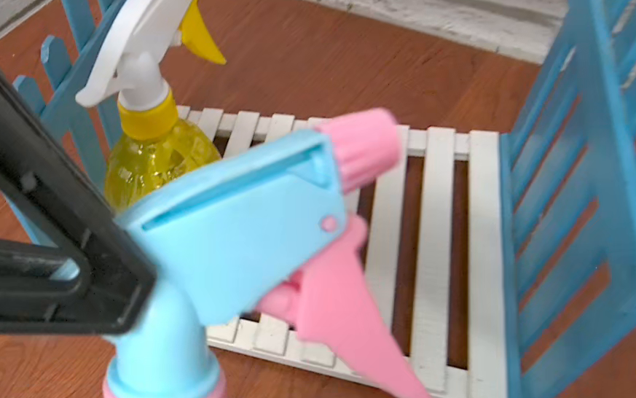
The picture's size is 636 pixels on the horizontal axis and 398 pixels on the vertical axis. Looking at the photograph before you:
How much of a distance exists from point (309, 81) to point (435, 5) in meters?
0.16

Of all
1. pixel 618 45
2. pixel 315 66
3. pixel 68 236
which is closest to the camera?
pixel 68 236

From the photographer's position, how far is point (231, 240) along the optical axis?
0.11m

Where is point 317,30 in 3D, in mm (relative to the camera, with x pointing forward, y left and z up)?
(580, 9, 170)

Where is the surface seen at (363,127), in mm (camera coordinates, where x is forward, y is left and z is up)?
(117, -8, 14)

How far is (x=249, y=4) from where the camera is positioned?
0.61 metres

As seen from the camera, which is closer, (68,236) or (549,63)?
(68,236)

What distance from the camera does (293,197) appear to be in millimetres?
110

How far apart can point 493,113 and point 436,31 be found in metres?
0.14

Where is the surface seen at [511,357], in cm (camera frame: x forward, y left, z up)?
(33.7, -11.0, -9.1)

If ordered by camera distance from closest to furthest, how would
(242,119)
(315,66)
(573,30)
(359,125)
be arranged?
1. (359,125)
2. (573,30)
3. (242,119)
4. (315,66)

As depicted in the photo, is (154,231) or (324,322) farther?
(324,322)

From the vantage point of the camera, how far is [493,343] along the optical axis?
1.134 feet

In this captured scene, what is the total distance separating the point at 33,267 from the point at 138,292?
2.3cm

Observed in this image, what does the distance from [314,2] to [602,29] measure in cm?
35.2

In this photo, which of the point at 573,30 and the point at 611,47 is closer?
the point at 611,47

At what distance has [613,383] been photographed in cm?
35.4

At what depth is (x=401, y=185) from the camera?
427 mm

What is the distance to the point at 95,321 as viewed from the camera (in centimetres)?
9.2

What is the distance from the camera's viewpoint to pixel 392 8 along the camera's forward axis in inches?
24.15

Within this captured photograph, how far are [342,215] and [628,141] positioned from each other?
19.4 centimetres

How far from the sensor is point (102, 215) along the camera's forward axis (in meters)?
0.09

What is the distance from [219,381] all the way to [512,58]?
0.50m
